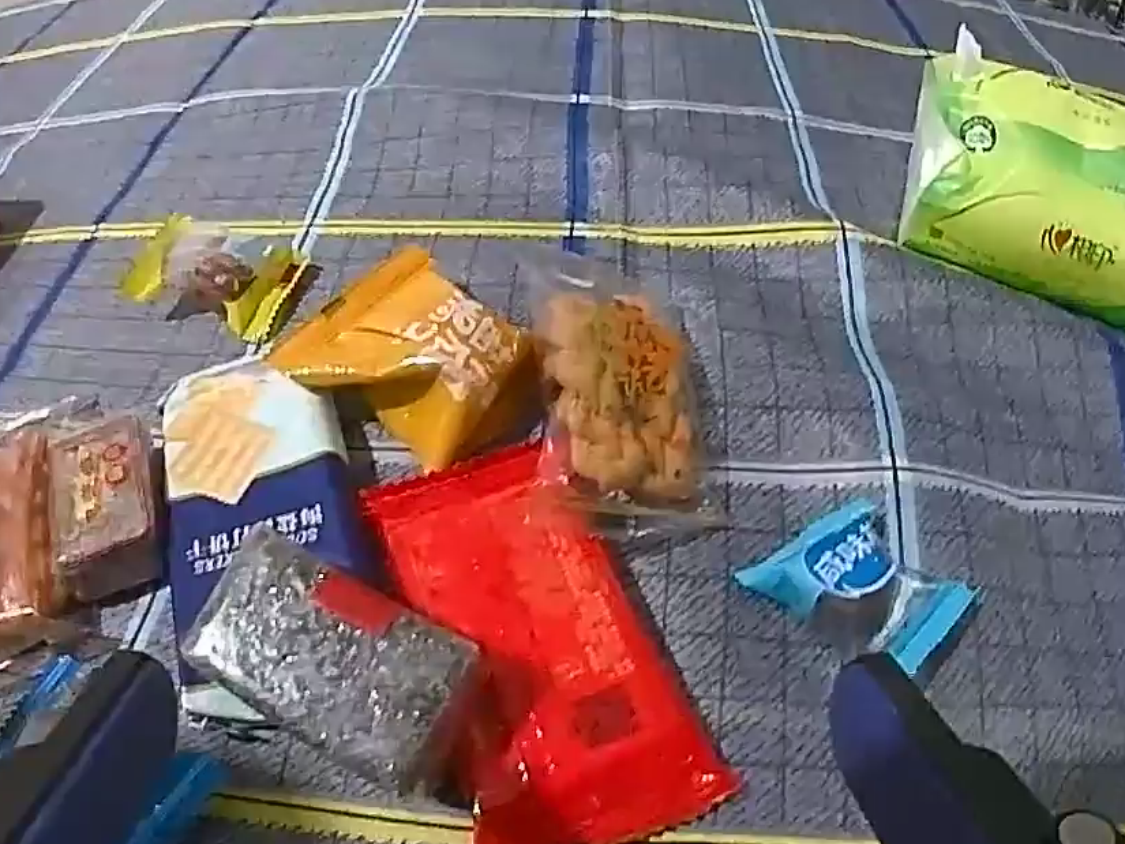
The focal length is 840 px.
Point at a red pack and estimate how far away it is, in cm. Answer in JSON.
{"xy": [587, 747], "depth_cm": 17.6}
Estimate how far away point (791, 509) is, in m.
0.230
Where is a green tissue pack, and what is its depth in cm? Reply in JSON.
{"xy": [1042, 187], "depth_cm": 25.2}
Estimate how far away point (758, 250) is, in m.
0.298
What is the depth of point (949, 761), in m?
0.078
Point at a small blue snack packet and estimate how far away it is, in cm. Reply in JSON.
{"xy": [837, 576], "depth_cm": 18.9}
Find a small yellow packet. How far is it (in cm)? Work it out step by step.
Pixel: (428, 353)
Endpoints: (372, 410), (468, 294)
Span in pixels = √((468 - 372)² + (410 - 294)²) = 151 px
True span ≈ 4.4 cm
Depth = focal length · true span / span in pixels = 840 · 4.4 / 151 = 24.5 cm
